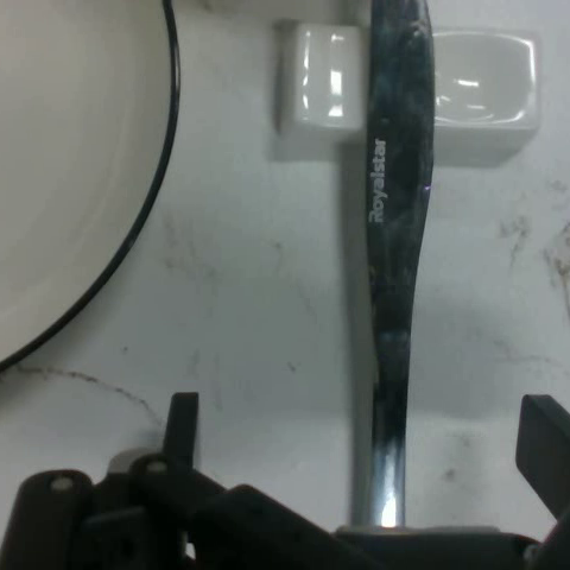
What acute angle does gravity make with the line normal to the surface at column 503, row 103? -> 4 degrees
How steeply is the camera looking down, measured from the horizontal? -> 83 degrees
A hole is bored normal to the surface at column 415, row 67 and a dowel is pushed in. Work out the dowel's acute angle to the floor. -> 86 degrees
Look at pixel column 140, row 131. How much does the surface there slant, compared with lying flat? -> 50 degrees
